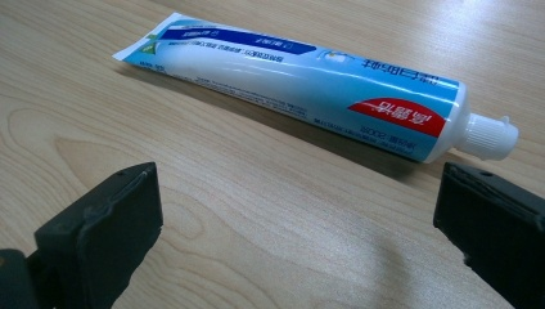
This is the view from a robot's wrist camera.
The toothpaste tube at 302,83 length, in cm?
20.9
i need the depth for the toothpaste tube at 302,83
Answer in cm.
13.0
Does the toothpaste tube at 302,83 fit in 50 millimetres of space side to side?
yes
